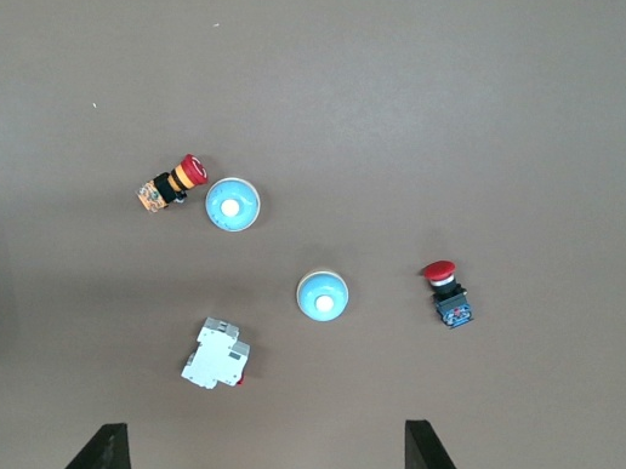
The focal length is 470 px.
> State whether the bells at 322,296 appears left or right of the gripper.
Hmm, right.
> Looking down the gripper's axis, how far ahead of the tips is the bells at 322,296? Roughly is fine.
That'd be 39 centimetres.
